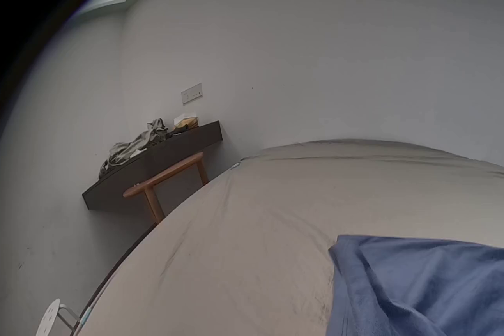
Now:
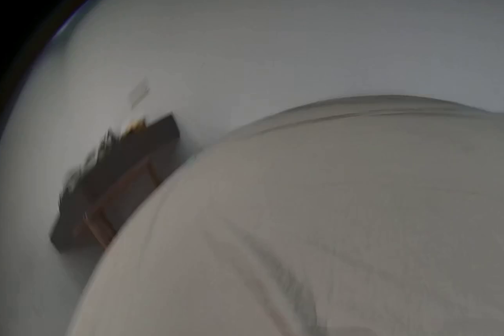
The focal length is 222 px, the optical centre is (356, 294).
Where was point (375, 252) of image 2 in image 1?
[370, 232]
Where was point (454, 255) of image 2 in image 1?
[405, 237]
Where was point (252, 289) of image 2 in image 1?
[315, 238]
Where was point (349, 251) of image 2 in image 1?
[359, 231]
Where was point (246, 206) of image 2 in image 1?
[305, 206]
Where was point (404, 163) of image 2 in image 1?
[394, 196]
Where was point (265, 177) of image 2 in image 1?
[313, 192]
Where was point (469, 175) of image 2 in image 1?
[430, 205]
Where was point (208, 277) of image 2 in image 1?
[288, 232]
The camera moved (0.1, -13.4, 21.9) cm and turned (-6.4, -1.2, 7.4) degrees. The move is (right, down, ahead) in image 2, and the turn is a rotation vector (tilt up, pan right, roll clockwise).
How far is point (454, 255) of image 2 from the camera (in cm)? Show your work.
Match in image 1: (405, 237)
Lens distortion: too large to triangulate
Depth ≈ 17.5 cm
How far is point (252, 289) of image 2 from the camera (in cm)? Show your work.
Match in image 1: (315, 238)
Lens distortion: too large to triangulate
Depth ≈ 17.2 cm
